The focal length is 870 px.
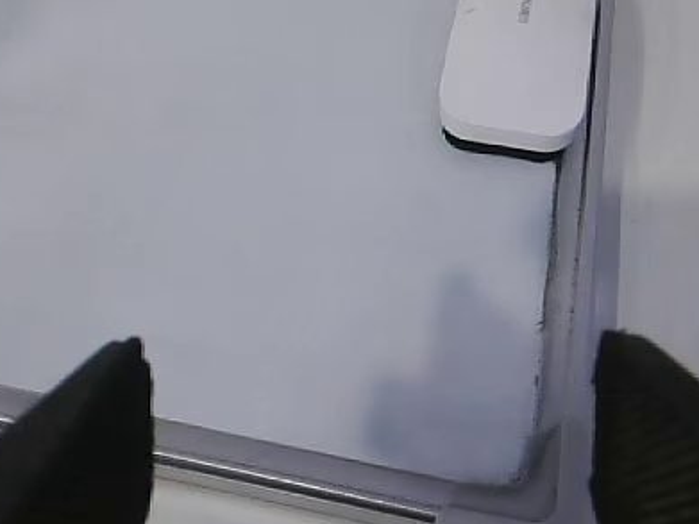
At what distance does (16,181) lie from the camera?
37.9 centimetres

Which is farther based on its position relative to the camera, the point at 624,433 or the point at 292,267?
the point at 292,267

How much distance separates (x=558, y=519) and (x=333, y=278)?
0.123 metres

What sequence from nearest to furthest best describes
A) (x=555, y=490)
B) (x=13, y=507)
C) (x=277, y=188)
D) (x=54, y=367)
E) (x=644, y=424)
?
(x=13, y=507) → (x=644, y=424) → (x=555, y=490) → (x=54, y=367) → (x=277, y=188)

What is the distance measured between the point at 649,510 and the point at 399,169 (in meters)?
0.287

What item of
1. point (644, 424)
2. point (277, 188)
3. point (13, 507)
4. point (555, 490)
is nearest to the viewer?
point (13, 507)

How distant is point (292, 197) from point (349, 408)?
98mm

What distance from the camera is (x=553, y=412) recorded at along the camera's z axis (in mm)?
314

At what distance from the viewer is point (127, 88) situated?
1.334 ft

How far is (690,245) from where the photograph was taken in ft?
1.199

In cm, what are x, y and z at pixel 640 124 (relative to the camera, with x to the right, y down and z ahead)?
(13.5, -6.4, 40.1)

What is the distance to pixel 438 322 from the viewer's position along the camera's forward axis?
0.338 metres

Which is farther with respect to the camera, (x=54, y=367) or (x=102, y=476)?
(x=54, y=367)

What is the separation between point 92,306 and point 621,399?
10.72 inches

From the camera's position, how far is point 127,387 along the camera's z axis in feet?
0.356

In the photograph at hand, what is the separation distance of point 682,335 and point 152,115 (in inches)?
9.66

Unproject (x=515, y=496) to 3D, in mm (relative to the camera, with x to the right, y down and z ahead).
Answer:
(55, 77, 294)

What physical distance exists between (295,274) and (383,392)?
6.1cm

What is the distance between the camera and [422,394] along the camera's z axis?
32.2 cm

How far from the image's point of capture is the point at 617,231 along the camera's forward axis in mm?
370

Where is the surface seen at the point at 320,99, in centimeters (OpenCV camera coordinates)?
(-1.3, -7.5, 40.2)

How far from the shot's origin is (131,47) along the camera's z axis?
16.61 inches

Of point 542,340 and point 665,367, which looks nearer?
point 665,367
